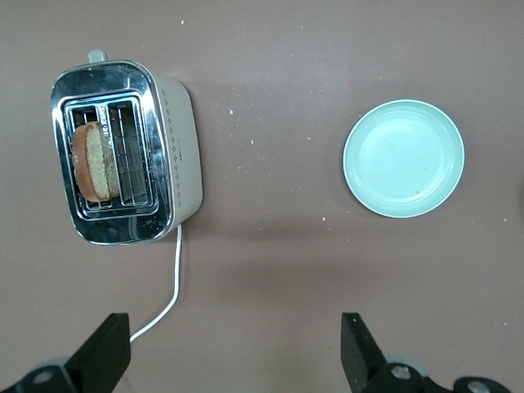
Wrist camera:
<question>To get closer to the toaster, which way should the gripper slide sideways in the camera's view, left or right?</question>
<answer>left</answer>
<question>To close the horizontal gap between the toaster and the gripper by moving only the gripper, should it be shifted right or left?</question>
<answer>left</answer>
